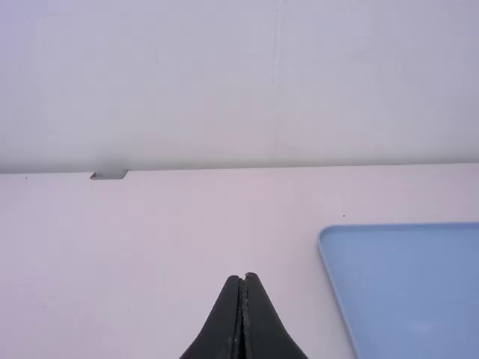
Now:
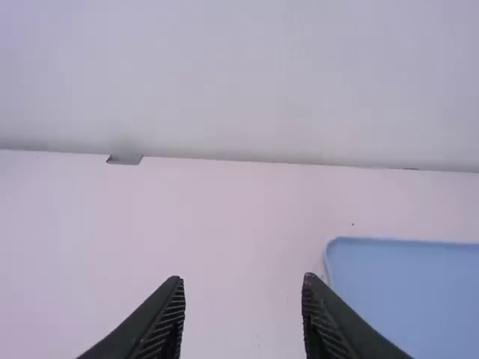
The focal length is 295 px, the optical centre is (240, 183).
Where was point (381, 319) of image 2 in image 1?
[381, 300]
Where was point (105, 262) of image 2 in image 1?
[90, 270]
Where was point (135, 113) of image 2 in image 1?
[118, 127]
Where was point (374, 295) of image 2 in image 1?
[372, 277]
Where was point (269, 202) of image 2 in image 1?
[257, 201]
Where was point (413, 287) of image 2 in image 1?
[410, 266]
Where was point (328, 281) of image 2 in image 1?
[323, 269]
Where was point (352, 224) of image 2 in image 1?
[343, 214]
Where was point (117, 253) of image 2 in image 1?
[103, 261]
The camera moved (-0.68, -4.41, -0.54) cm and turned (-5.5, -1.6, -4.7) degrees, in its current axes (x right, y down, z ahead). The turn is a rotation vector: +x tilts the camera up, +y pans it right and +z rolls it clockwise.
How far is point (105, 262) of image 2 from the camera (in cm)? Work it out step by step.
In image 1: (90, 270)
Lens distortion: small
Without the rotation = (90, 270) rotated by (5.5, 1.6, 4.7) degrees = (98, 227)
Shift in y = 227 - 262 = -35 px
Pixels from centre = 227 - 183 = 44 px
Depth = (focal length · move down - pixels from centre · move ahead) / shift = (295 · (-4.41) - 44 · (-0.54)) / (-35) = (-1300.95 - (-23.76)) / (-35) = -1277.19 / (-35) = 36.5 cm
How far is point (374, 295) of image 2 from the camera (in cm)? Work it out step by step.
In image 1: (372, 277)
Lens distortion: small
Without the rotation = (372, 277) rotated by (5.5, 1.6, 4.7) degrees = (371, 258)
Shift in y = 258 - 295 = -37 px
Pixels from centre = 258 - 183 = 75 px
Depth = (focal length · move down - pixels from centre · move ahead) / shift = (295 · (-4.41) - 75 · (-0.54)) / (-37) = (-1300.95 - (-40.5)) / (-37) = -1260.45 / (-37) = 34.1 cm
